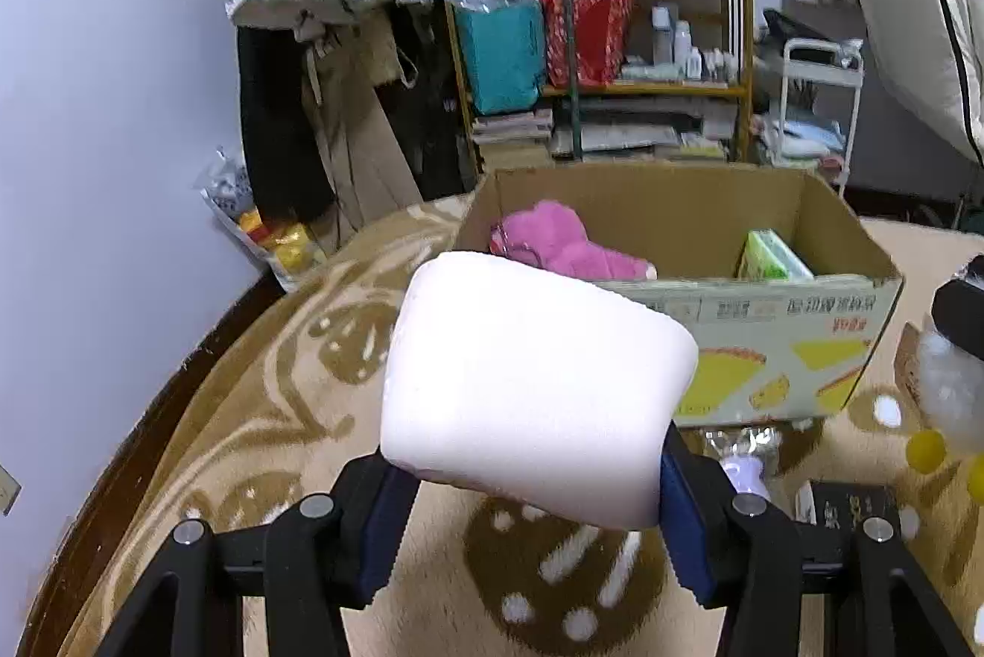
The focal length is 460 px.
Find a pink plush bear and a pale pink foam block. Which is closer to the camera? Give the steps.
Pink plush bear: at (562, 247), depth ≈ 30.6 cm
Pale pink foam block: at (535, 389), depth ≈ 9.3 cm
Compare the depths: 9.3 < 30.6
Closer to the camera: pale pink foam block
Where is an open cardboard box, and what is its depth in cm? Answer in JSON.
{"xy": [785, 333], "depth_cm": 20.6}
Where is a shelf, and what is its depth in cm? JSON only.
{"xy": [659, 90], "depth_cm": 95.7}
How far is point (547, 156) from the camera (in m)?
1.076
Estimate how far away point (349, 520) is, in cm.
7.3
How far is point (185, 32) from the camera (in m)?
0.723
